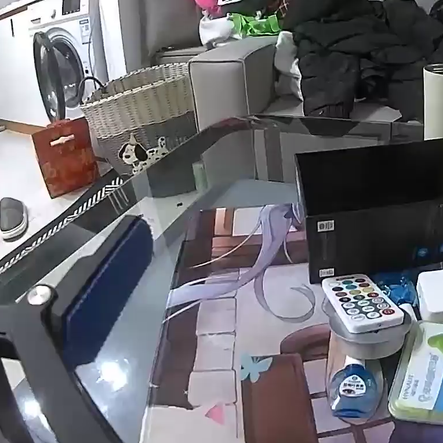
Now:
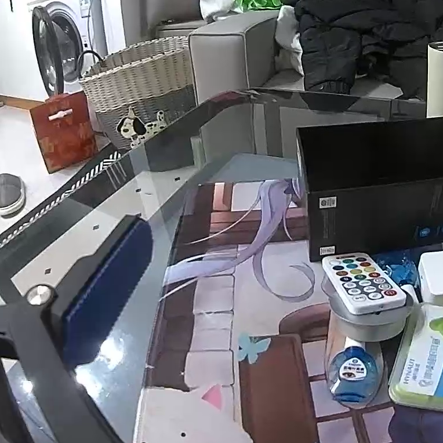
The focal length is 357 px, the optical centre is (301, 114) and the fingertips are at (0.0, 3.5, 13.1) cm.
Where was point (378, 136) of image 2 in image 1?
[375, 159]
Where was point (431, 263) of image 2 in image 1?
[429, 282]
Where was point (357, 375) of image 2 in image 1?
[357, 391]
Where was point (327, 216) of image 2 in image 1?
[326, 239]
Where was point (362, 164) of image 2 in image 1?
[359, 187]
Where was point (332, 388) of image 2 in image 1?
[333, 404]
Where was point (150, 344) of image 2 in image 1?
[154, 364]
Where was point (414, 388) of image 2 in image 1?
[414, 403]
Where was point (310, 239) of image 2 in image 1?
[310, 261]
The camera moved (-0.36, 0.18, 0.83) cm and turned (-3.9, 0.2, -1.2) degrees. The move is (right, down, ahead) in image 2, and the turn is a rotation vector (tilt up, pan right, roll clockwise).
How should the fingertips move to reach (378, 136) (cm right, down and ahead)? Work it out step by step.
Match in image 1: (375, 159)
Lens distortion: small
With the camera's turn undone = (375, 159) rotated by (3.9, -0.2, 1.2) degrees = (373, 136)
Parallax in x = 373 − 378 = -5 px, too small to triangulate
Estimated depth ≈ 37.6 cm
Right of the camera = (x − centre x) × depth ÷ focal length = (378 − 301) × 37.6 ÷ 357 = 8.1 cm
Down from the camera = (y − centre y) × depth ÷ focal length = (136 − 114) × 37.6 ÷ 357 = 2.3 cm
Offset = (right, down, depth) − fingertips = (8.1, 2.3, 37.6) − (0.0, 3.5, 13.1) = (8.1, -1.2, 24.5) cm
If I closed now, would that point be between the fingertips? no
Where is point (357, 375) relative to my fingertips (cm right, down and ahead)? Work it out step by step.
Match in image 1: (357, 391)
Lens distortion: too large to triangulate
Estimated depth ≈ 17.0 cm
Right of the camera ≈ 3.3 cm
Down from the camera ≈ 15.6 cm
Offset = (right, down, depth) − fingertips = (3.3, 15.6, 17.0) − (0.0, 3.5, 13.1) = (3.3, 12.1, 3.9) cm
If I closed now, would that point be between the fingertips? no
